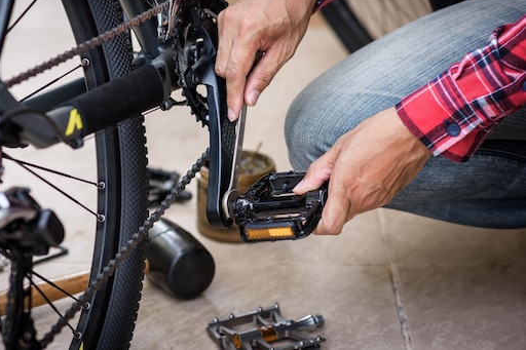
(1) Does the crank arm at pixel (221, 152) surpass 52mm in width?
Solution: No
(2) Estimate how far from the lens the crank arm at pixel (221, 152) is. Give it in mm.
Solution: 1474mm.
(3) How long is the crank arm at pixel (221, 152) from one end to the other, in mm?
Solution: around 180mm
